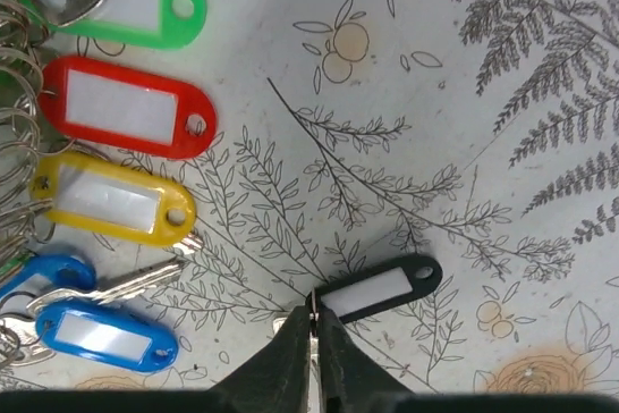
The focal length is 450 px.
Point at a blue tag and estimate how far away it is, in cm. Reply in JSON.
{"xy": [109, 336], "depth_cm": 15.9}
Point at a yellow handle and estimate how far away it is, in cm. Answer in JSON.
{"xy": [171, 224], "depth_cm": 14.4}
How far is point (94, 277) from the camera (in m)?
0.152
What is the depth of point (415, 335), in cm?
16.7
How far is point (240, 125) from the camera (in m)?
0.131
